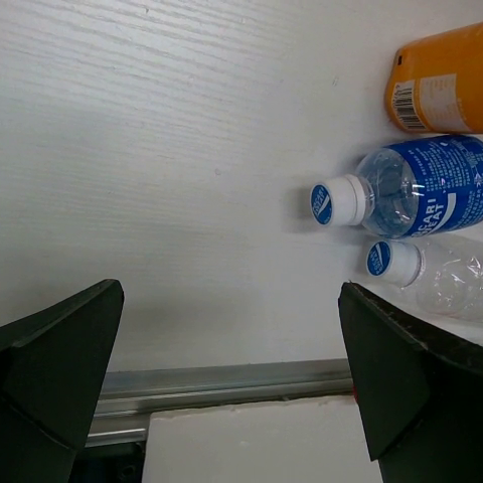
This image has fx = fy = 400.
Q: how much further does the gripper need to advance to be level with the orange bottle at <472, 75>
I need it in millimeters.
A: 123 mm
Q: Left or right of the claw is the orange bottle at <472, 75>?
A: right
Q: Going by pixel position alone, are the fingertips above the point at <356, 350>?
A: yes
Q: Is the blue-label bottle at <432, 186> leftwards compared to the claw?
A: no
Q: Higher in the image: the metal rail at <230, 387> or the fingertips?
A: the fingertips
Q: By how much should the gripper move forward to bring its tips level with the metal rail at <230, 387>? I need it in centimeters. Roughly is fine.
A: 2 cm
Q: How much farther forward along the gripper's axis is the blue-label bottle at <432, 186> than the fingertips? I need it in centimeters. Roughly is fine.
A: 9 cm
